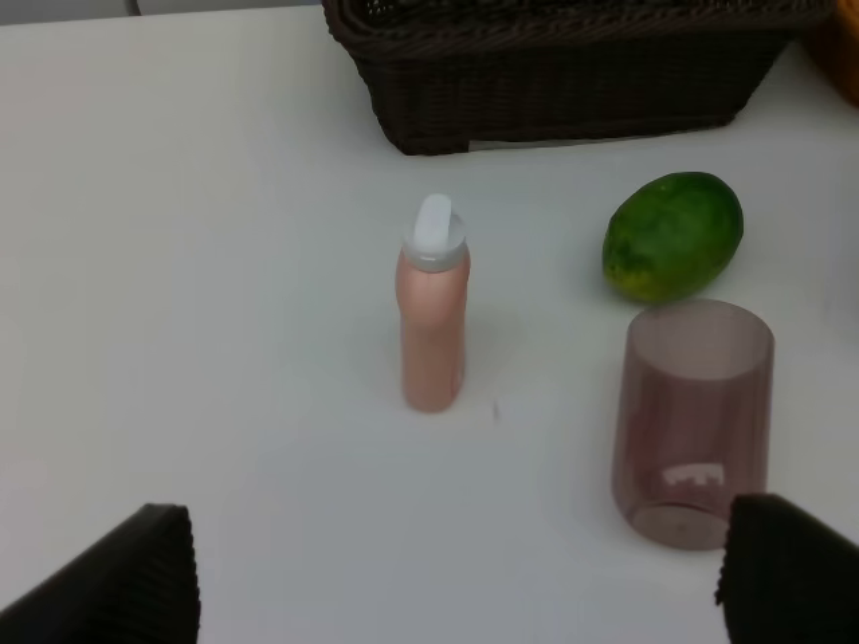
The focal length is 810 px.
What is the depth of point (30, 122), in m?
0.57
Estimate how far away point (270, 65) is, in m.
0.60
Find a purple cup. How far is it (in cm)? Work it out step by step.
Location: (691, 423)
Edge pixels: (681, 549), (707, 300)
Size in the image = sqrt((707 - 681)^2 + (549 - 300)^2) = 250 px
Real size ≈ 10.9 cm
Depth = focal length * real size / size in the image = 810 * 10.9 / 250 = 35.3 cm
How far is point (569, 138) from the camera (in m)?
0.53
